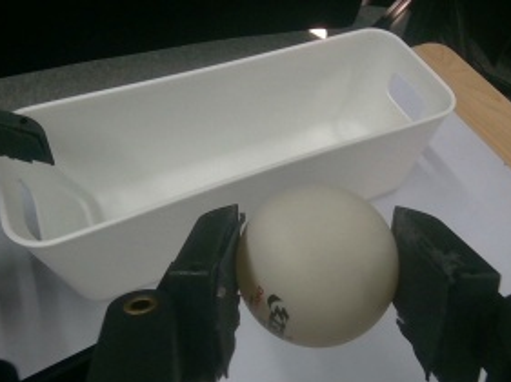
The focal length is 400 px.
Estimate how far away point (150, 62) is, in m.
1.348
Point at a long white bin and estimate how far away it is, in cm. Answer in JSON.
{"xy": [190, 142], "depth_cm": 30.5}
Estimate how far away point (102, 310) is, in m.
0.266
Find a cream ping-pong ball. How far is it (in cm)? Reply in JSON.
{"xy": [328, 308], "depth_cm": 8.1}
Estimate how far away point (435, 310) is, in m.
0.075
